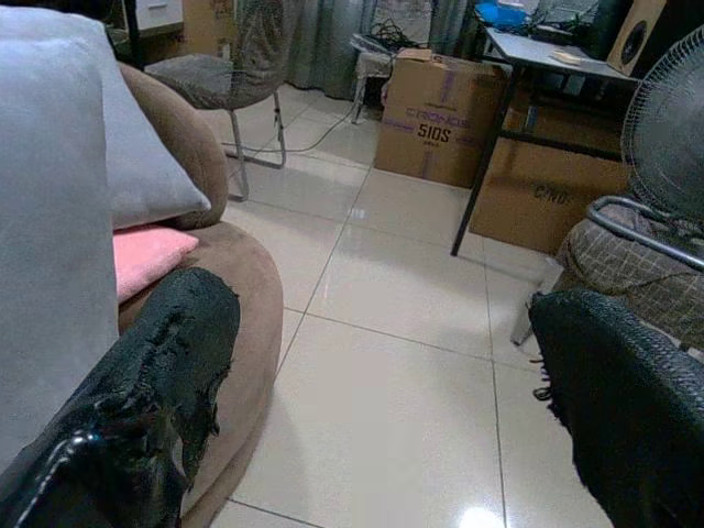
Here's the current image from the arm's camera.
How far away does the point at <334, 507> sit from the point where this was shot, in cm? Depth: 86.2cm.
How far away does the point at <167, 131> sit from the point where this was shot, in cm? Depth: 82.9cm.
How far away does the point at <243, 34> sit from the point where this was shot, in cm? Depth: 140.3cm.
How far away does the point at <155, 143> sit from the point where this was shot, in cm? Depth: 70.8cm.
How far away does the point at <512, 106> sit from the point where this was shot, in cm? Depth: 144.3cm.
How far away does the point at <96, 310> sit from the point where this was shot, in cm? Depth: 39.3cm.
